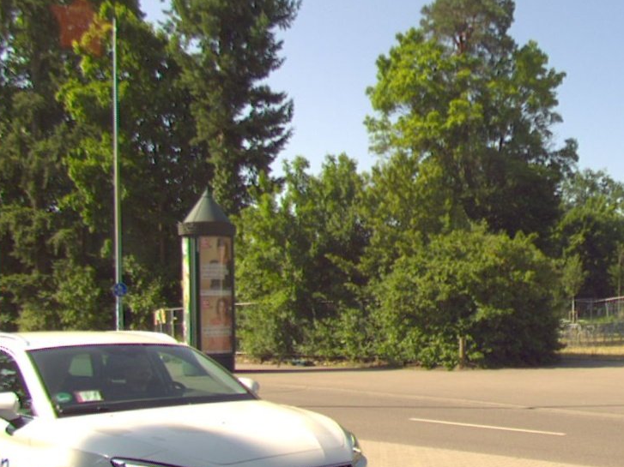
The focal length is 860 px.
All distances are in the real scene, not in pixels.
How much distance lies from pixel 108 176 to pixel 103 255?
151 inches

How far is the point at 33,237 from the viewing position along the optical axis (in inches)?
1793

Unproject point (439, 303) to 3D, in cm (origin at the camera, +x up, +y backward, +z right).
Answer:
(-197, -2445, 372)

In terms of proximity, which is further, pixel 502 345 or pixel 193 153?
pixel 193 153

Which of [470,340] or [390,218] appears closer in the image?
[470,340]

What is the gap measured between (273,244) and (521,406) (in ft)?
49.2

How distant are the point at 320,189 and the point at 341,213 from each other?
1.32 metres

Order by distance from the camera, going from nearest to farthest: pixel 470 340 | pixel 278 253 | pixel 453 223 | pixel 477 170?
pixel 470 340 < pixel 453 223 < pixel 278 253 < pixel 477 170

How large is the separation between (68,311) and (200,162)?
9.50 metres

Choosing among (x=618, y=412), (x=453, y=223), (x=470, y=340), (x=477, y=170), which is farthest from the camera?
(x=477, y=170)

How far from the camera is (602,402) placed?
15.9 m

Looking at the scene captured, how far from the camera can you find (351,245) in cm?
2876

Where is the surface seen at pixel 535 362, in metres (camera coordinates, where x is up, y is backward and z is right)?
(-3.68, -24.53, 6.62)

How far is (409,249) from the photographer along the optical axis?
85.9 feet

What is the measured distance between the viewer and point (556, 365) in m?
24.9

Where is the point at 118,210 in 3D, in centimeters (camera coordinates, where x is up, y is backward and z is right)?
(87, -3790, -799)

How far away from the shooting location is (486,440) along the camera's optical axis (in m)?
10.8

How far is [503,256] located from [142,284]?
22.3 m

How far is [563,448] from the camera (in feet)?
32.4

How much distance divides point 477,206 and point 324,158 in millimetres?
22556

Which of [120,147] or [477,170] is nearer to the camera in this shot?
[120,147]

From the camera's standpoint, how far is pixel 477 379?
21468 mm

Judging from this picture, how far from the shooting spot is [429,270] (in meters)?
25.3
